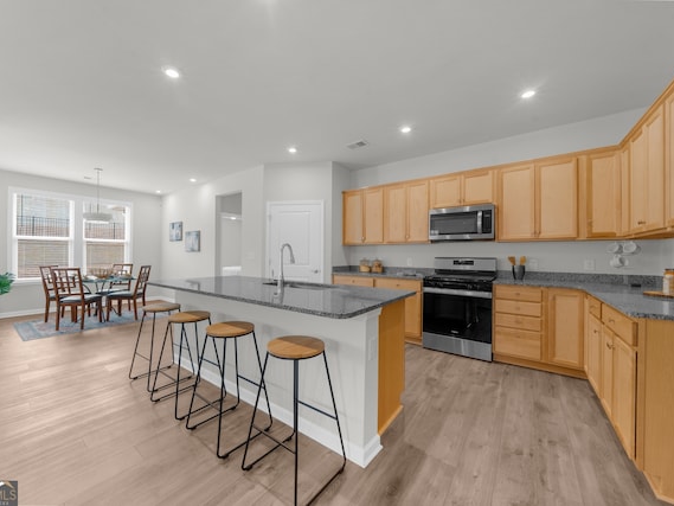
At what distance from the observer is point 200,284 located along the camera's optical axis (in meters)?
2.60

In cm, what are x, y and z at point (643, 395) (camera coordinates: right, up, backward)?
(162, -76, -164)

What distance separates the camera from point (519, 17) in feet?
6.22

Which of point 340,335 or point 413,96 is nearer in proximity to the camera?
point 340,335

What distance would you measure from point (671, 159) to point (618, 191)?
1027 millimetres

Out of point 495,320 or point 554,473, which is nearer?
point 554,473

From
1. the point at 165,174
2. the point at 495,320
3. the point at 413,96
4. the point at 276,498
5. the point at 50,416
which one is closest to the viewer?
the point at 276,498

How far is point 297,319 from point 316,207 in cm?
291

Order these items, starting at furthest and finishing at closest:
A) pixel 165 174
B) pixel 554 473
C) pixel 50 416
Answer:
pixel 165 174 → pixel 50 416 → pixel 554 473

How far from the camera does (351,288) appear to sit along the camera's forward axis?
2474 millimetres

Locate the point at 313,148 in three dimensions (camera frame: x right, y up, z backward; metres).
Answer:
(-0.36, 1.49, -4.13)

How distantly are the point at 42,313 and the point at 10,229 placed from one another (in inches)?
67.4

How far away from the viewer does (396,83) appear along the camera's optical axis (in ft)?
8.51

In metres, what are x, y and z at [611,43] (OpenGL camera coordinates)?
(1.93, 1.48, -2.16)

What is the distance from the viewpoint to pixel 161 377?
109 inches

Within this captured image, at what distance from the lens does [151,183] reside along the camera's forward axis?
6.09 meters

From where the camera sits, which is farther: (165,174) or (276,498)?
(165,174)

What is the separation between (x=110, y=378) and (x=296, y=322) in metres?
2.17

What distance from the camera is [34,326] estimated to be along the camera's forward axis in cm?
447

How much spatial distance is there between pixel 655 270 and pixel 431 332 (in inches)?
88.2

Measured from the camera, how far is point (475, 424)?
218cm

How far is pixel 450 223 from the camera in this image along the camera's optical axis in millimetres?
3913

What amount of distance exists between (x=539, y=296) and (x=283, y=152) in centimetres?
369
